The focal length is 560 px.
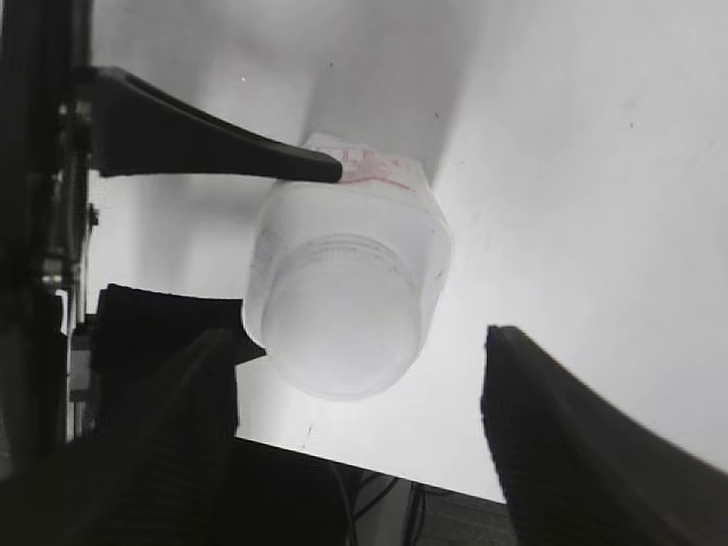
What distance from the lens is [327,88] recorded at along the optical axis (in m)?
0.238

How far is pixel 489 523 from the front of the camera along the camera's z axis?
1.207m

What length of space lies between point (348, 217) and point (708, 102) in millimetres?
178

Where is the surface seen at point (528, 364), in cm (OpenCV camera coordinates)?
(2.9, 2.0, 9.9)

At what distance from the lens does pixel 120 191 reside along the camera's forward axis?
0.256m

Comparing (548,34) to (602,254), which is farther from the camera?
(602,254)

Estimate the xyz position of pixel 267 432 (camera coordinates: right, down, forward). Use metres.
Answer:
(-0.052, 0.095, 0.295)

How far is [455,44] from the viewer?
0.758ft

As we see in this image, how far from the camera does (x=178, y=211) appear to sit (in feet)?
0.850

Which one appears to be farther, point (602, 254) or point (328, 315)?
point (602, 254)

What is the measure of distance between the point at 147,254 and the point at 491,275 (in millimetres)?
164

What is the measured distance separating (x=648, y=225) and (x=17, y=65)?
244 mm

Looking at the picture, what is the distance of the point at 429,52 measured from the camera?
9.15 inches

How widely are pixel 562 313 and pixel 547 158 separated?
76 millimetres

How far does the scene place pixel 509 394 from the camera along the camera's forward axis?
10.3cm

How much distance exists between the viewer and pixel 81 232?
0.493 feet

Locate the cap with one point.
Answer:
(339, 330)

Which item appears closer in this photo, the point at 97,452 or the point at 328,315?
the point at 97,452
